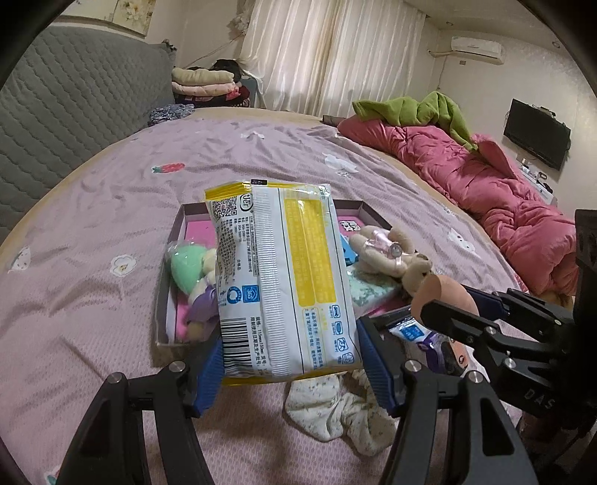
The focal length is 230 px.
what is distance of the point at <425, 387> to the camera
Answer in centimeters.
I'd estimate 6.1 cm.
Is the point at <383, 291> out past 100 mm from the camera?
Yes
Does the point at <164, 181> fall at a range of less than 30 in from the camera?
Yes
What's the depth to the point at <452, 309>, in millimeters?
The depth is 113 mm.
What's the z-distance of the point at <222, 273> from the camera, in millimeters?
I'd estimate 107 mm.
